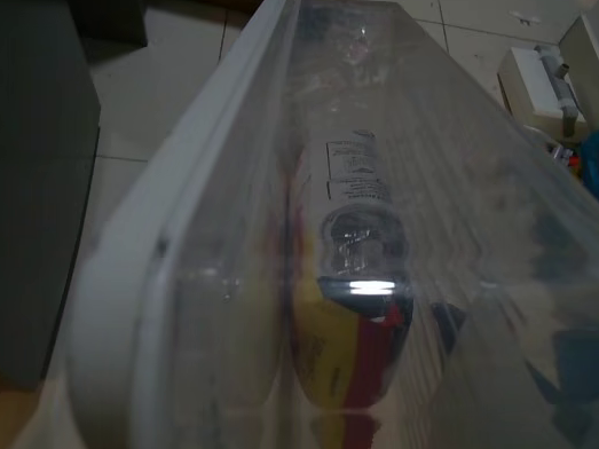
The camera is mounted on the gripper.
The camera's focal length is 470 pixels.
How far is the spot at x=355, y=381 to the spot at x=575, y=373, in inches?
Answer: Approximately 1.9 inches.
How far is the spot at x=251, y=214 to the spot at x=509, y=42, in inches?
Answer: Approximately 53.9 inches.
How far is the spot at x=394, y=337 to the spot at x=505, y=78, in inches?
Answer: Approximately 47.1 inches.
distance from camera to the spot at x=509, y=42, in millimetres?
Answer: 1241 millimetres or so.
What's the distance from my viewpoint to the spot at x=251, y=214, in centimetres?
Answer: Around 10.5 centimetres.
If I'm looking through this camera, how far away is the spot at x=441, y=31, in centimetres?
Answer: Somewhere near 123.1 centimetres.
